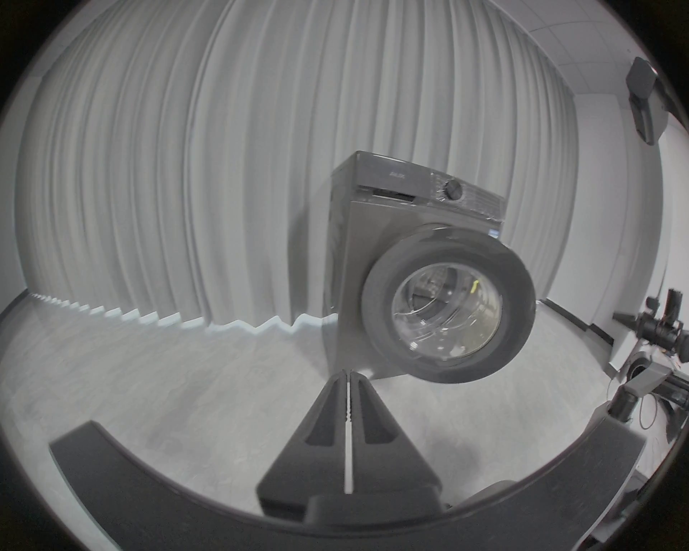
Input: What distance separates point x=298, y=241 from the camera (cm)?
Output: 87.9
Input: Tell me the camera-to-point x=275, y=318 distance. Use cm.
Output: 105.8
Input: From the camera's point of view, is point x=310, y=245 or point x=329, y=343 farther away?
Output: point x=310, y=245
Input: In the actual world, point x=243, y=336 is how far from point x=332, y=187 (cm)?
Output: 88.0
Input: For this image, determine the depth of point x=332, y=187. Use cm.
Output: 75.5
